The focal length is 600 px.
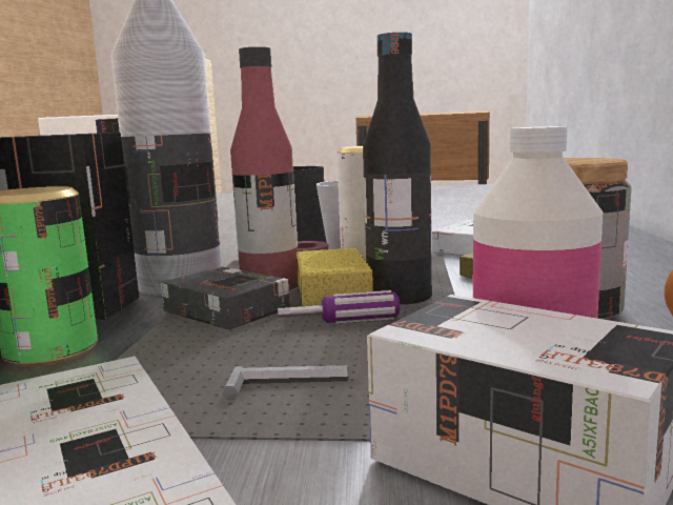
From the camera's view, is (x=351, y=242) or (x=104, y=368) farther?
(x=351, y=242)

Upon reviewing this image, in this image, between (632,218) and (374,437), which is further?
(632,218)

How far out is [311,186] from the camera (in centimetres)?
78.8

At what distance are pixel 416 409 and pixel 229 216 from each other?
0.900m

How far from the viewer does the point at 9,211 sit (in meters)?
0.403

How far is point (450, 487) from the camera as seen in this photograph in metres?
0.264

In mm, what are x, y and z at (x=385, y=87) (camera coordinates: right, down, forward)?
(42, -140, 513)

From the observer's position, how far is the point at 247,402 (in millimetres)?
357

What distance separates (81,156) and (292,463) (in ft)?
1.103

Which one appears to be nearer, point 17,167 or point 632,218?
point 17,167

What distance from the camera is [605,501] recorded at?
220 millimetres

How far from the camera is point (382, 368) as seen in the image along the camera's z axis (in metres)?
0.276

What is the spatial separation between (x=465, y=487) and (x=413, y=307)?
0.891 feet

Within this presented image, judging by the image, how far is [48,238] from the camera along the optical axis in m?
0.415

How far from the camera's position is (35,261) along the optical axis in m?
0.412

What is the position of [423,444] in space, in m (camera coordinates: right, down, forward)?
(0.039, 0.085, 0.269)

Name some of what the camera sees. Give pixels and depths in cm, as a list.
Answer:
- screwdriver (350, 307): 48.2 cm
- box (225, 297): 48.1 cm
- can (43, 278): 41.6 cm
- bottle (398, 180): 51.2 cm

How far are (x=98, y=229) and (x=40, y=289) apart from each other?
113 mm
